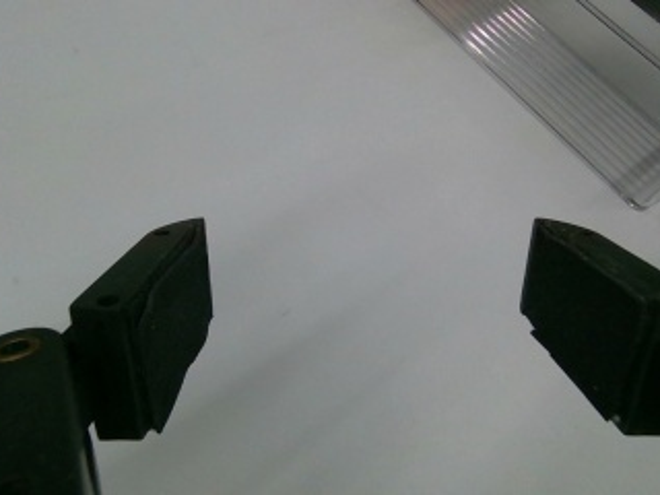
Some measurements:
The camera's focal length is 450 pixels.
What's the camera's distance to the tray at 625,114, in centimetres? About 33.0 centimetres.
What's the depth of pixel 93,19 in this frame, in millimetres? About 264 millimetres.
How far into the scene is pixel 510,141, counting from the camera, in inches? About 11.5 inches.
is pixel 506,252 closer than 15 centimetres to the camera Nope.
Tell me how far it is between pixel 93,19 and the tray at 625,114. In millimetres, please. About 369 millimetres.
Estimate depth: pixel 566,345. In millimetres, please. About 90 millimetres.
